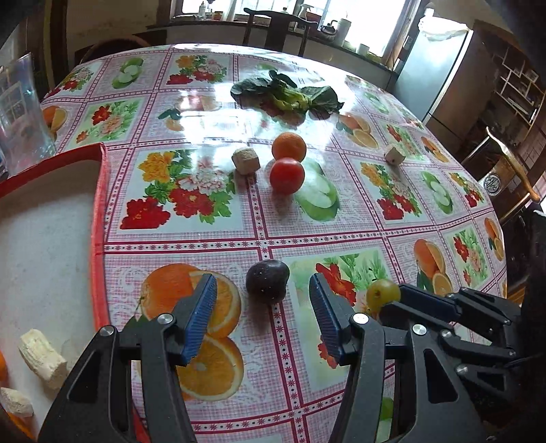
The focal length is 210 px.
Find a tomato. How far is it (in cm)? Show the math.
Location: (287, 176)
Opposite edges: (282, 193), (291, 158)
Apparent size = √((291 - 282)² + (193 - 158)²) = 36 px
Real size ≈ 3.1 cm
Distance from the camera = focal length × real size / apparent size = 210 × 3.1 / 36 = 18.1 cm
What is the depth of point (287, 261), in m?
0.151
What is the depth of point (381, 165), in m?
0.260
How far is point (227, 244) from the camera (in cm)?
14.9
